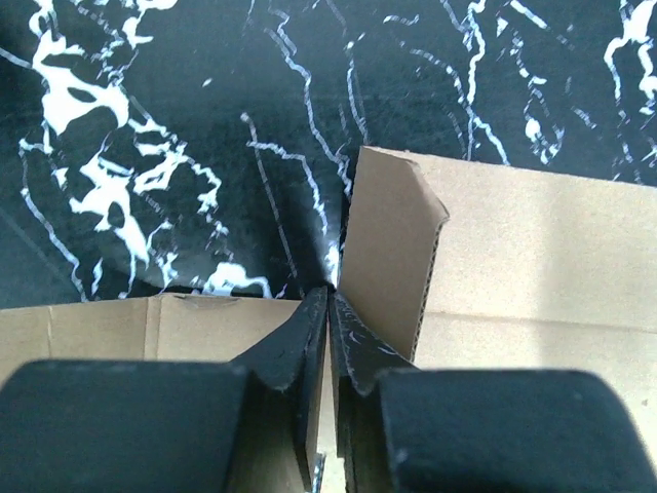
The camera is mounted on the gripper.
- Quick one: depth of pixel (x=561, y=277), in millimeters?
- I'd estimate 163 mm.
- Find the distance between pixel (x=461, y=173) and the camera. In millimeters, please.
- Roughly 156 mm.
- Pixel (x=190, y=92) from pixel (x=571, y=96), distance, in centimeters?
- Looks like 15.0 cm.
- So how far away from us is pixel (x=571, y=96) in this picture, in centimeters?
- The depth is 16.1 cm.
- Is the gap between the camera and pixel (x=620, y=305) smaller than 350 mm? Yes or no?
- Yes
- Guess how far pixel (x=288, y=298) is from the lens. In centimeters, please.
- Around 15.2 cm.
